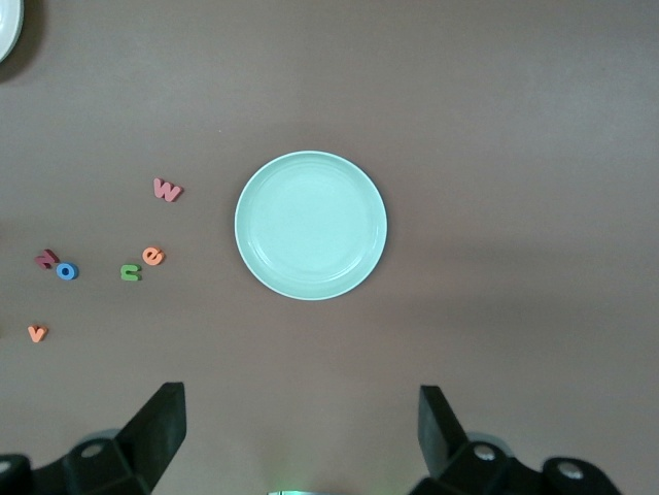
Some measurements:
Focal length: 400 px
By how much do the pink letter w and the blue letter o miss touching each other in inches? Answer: 6
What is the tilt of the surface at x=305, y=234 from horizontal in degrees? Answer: 1
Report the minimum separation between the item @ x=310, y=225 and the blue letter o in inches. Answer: 10
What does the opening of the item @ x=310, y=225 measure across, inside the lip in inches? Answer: 7
